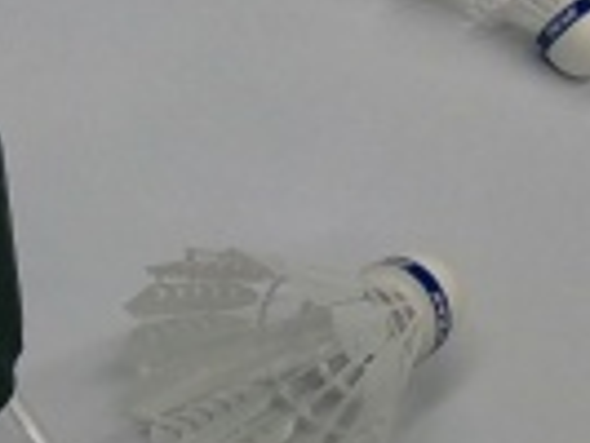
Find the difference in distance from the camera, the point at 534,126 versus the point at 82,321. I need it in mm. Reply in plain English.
Relative to the camera, the point at 534,126 is deeper than the point at 82,321 by 84 mm.
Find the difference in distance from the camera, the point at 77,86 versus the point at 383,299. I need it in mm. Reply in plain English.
Relative to the camera, the point at 77,86 is deeper than the point at 383,299 by 70 mm.
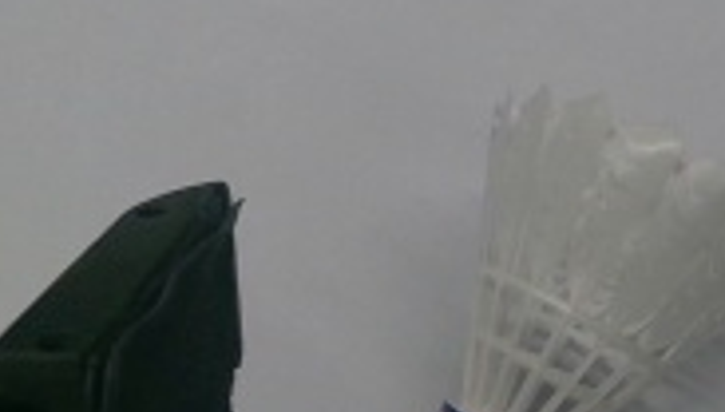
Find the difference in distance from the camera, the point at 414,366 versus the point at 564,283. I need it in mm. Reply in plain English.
Relative to the camera, the point at 414,366 is deeper than the point at 564,283 by 41 mm.
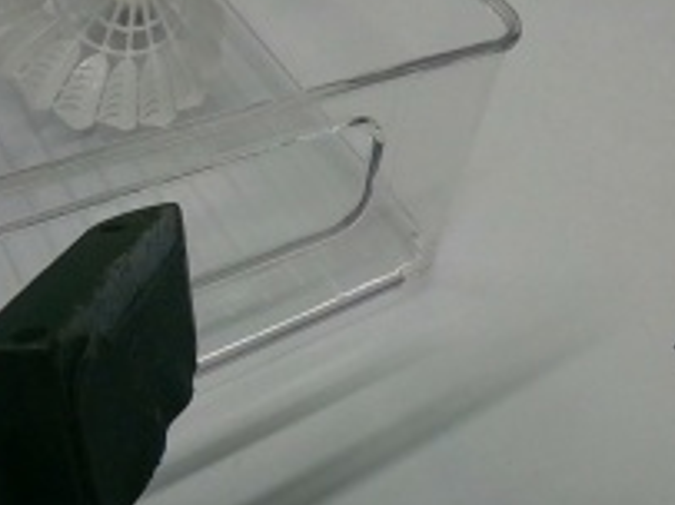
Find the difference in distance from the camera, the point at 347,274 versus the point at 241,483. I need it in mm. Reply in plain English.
Relative to the camera, the point at 347,274 is deeper than the point at 241,483 by 40 mm.
